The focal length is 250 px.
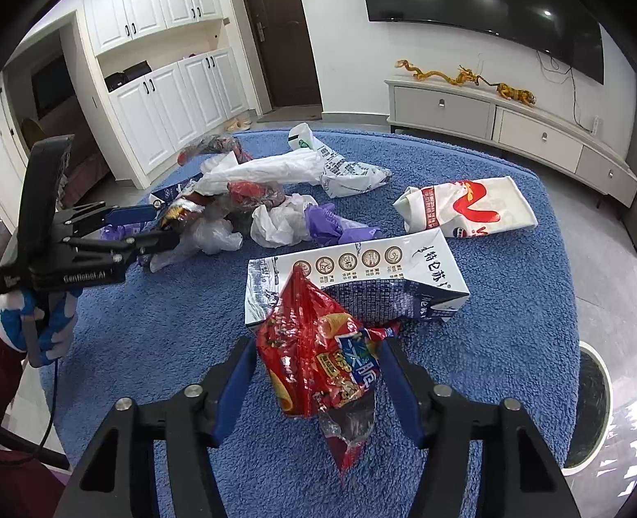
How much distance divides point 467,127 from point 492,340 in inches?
57.68

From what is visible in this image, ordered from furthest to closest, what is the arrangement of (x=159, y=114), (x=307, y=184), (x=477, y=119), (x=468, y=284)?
(x=159, y=114), (x=477, y=119), (x=307, y=184), (x=468, y=284)

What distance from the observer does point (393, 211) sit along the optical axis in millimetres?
231

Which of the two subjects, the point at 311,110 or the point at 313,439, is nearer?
the point at 313,439

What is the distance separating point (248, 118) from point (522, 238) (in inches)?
113.52

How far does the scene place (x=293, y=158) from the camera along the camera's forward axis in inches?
7.78

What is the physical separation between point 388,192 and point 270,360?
0.216 m

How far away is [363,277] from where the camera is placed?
5.47 inches

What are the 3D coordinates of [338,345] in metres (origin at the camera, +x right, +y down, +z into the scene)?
(0.008, 0.035, 0.098)

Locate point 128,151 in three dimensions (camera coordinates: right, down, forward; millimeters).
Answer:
(-1492, -889, 1454)

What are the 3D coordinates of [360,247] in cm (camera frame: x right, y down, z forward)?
(2.5, -0.7, 14.9)

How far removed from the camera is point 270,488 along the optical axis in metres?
0.097

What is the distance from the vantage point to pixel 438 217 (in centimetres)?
18.5

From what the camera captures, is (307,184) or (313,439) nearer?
(313,439)

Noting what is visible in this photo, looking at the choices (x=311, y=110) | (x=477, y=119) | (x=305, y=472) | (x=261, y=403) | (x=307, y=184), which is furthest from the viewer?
(x=311, y=110)

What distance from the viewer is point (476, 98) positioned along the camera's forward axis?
958 mm

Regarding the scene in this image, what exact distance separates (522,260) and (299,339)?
8.06 inches

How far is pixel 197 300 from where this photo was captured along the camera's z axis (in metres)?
0.195

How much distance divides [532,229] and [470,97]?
4.275ft

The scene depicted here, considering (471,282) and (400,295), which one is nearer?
(400,295)

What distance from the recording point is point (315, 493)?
0.092 m

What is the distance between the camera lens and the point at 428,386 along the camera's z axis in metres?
0.070

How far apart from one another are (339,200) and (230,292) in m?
0.140
